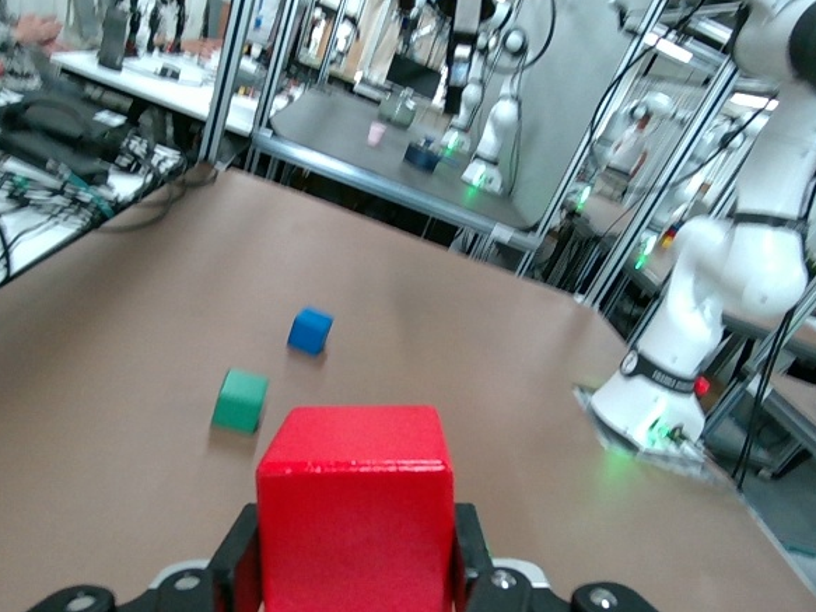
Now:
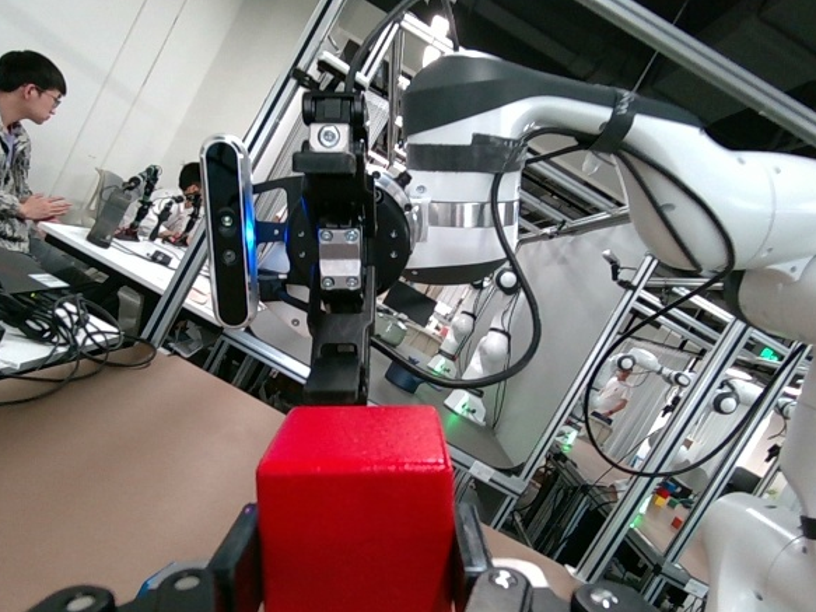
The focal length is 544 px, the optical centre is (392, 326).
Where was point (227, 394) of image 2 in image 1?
[282, 195]
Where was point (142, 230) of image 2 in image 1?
[139, 44]
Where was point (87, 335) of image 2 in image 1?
[158, 163]
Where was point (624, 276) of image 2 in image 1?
[632, 21]
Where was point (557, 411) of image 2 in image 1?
[567, 170]
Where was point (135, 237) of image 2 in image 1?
[135, 53]
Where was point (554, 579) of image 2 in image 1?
[564, 304]
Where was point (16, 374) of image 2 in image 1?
[131, 204]
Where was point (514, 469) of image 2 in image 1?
[530, 228]
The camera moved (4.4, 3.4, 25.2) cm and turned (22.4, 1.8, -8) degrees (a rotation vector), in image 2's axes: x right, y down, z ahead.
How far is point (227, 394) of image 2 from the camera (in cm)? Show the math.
Match in image 1: (282, 195)
Lens distortion: small
With the camera's turn undone = (282, 195) rotated by (-22.4, -1.8, 8) degrees = (271, 395)
Shift in x = 271 - 227 = 44 px
Pixels from centre = 271 - 392 = -121 px
Depth = (focal length × move right - pixels from centre × move ahead) / shift = (544 × 4.4 - (-121) × 25.2) / 44 = (2393.6 - (-3049.2)) / 44 = 5442.8 / 44 = 123.7 cm
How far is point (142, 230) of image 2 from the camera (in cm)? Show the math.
Match in image 1: (139, 44)
Lens distortion: small
With the camera's turn undone = (139, 44) rotated by (-22.4, -1.8, 8) degrees = (173, 247)
Shift in x = 173 - 142 = 31 px
Pixels from centre = 173 - 392 = -219 px
Depth = (focal length × move right - pixels from centre × move ahead) / shift = (544 × 4.4 - (-219) × 25.2) / 31 = (2393.6 - (-5518.8)) / 31 = 7912.4 / 31 = 255.2 cm
